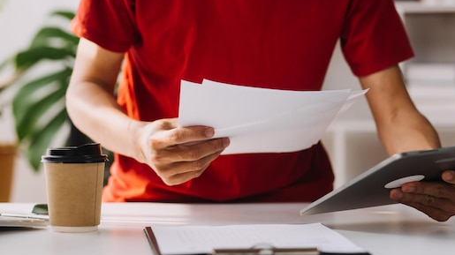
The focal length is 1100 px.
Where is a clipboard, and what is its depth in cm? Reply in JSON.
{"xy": [250, 243], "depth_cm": 130.2}
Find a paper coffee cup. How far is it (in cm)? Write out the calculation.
Pixel: (74, 187)
Opposite edges: (72, 231), (76, 146)
Size in the image = √((76 - 72)² + (231 - 146)²) = 85 px
Physical size ≈ 11.1 cm
Depth = focal length × physical size / size in the image = 1100 × 11.1 / 85 = 143.6 cm
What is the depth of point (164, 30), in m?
1.858
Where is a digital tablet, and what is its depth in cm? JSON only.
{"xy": [405, 172], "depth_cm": 146.2}
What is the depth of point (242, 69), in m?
1.861
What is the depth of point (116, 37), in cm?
183.6
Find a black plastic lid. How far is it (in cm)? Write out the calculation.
Pixel: (75, 154)
Opposite edges: (42, 155), (106, 154)
Size in the image = √((106 - 42)² + (155 - 154)²) = 64 px
Physical size ≈ 8.3 cm
Depth = focal length × physical size / size in the image = 1100 × 8.3 / 64 = 142.7 cm
